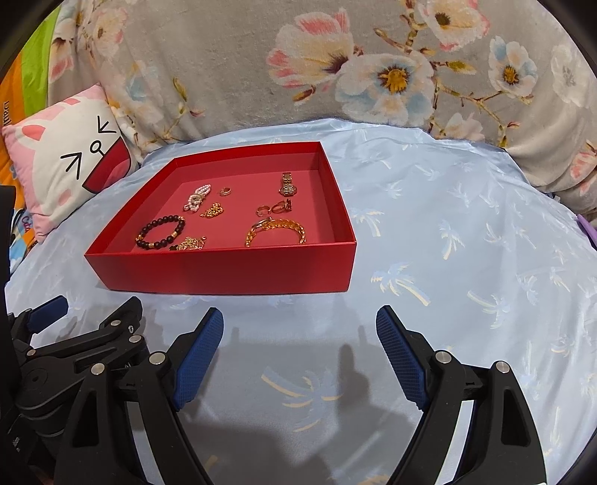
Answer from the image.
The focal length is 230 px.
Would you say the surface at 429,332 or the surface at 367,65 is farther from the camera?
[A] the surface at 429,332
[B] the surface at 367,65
B
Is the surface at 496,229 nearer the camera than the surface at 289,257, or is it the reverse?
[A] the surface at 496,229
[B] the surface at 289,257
B
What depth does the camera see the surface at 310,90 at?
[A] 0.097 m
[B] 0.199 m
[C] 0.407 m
C
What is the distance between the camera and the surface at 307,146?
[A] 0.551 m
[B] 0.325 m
B
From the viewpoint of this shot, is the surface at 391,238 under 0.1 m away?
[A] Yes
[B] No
B
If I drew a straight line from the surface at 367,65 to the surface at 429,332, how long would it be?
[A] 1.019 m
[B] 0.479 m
B
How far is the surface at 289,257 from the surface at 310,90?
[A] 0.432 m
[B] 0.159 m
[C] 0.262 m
A
